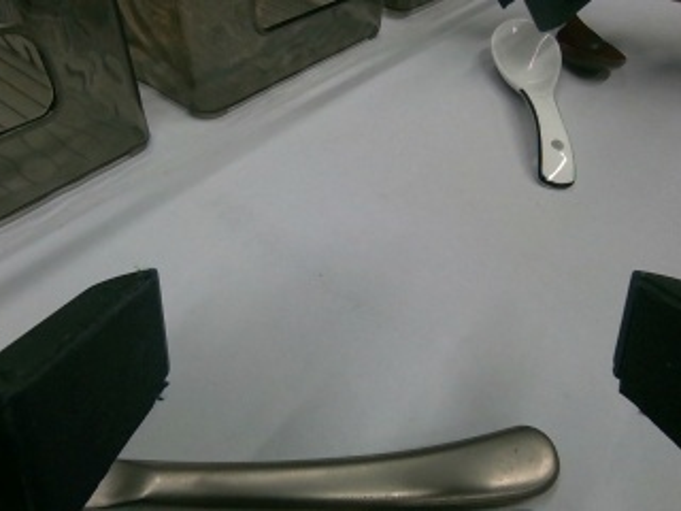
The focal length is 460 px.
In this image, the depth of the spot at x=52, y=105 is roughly 16 centimetres.
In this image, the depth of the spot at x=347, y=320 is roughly 16 centimetres.
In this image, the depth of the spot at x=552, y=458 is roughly 13 centimetres.
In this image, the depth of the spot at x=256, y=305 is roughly 16 centimetres.
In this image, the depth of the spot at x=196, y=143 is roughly 21 centimetres.
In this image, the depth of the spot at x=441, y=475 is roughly 12 centimetres.
